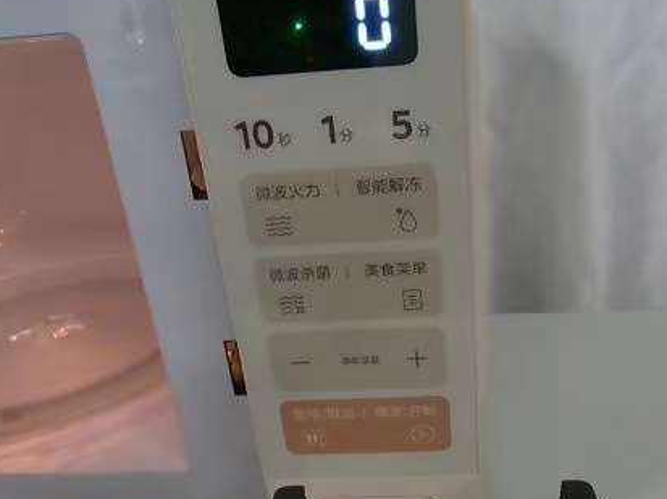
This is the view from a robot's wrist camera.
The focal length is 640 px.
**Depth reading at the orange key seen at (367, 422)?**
221 millimetres.

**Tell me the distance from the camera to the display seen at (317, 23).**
169 millimetres.

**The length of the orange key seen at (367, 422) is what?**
58 millimetres.

